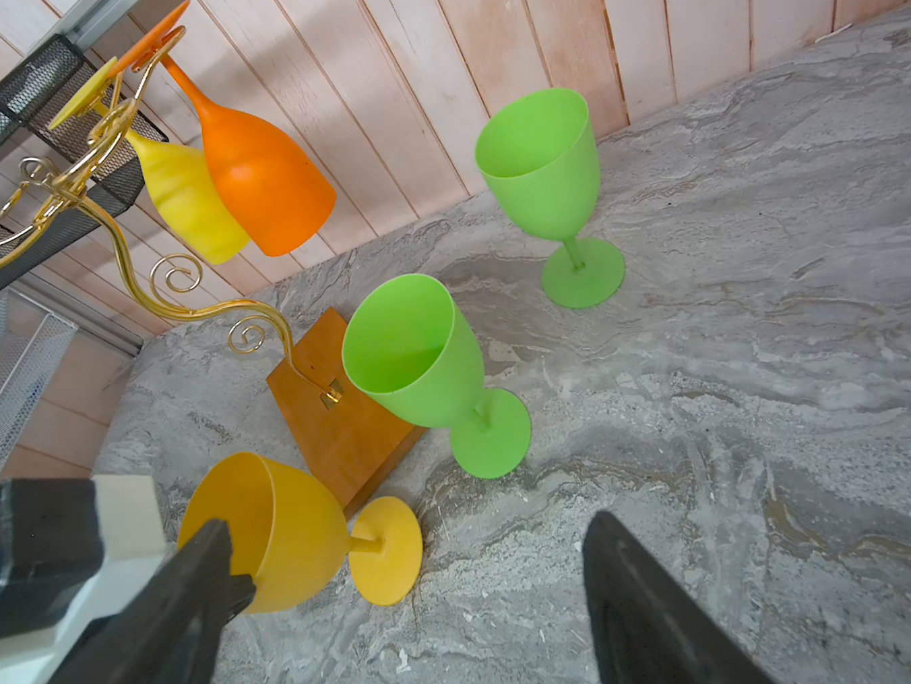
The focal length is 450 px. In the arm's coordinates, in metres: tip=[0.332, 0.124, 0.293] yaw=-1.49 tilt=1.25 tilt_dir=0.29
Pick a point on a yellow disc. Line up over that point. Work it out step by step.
Yellow disc: pixel (384, 571)
Where the gripper would land: (650, 661)
Offset right in the picture ≈ -0.190 m
Offset up in the picture ≈ 0.062 m
Picture right, in the arm's axes = (cos(yaw), sin(yaw)) = (cos(-1.49), sin(-1.49)) = (0.081, -0.997)
Picture up, in the arm's axes = (-sin(yaw), cos(yaw)) = (0.997, 0.081)
Move = offset right * picture right + offset up * picture up = -0.190 * (0.081, -0.997) + 0.062 * (0.997, 0.081) = (0.046, 0.194) m
Target = tip + move = (0.332, 0.124) + (0.046, 0.194) = (0.378, 0.318) m
Length of the move = sqrt(0.046^2 + 0.194^2) = 0.199 m
Lined up before moving (within 0.02 m)? 0.199 >= 0.02, so no
